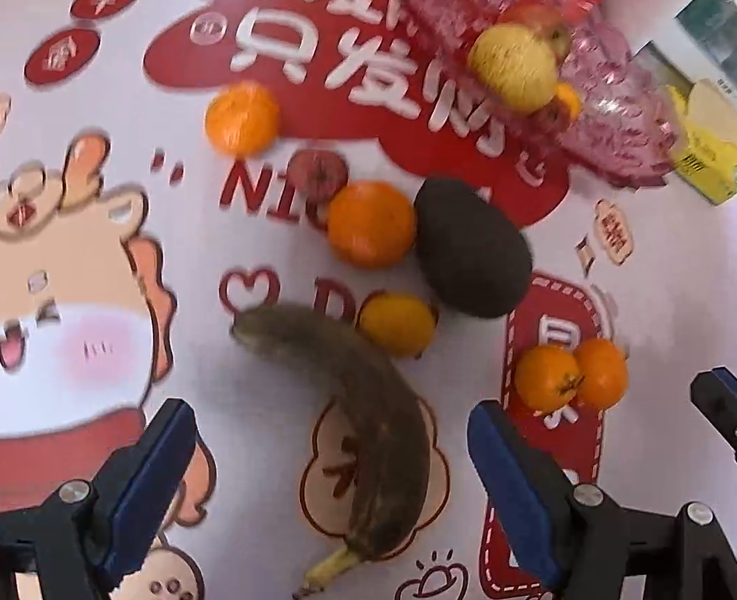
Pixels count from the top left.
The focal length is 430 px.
(1) Which one's further back, the surface at (423, 589) or the surface at (351, 122)? Answer in a sentence.
Solution: For the surface at (423, 589) versus the surface at (351, 122), the deeper object is the surface at (351, 122).
(2) How far is the surface at (184, 338) from me, looking through this camera? Answer in a sentence.
Solution: The photo places the surface at (184, 338) at a depth of 19 centimeters.
(3) Which sits closer to the camera, the surface at (234, 47) or the surface at (549, 515), in this frame? Answer in a sentence.
Solution: Between the surface at (549, 515) and the surface at (234, 47), the nearer to the camera turns out to be the surface at (549, 515).
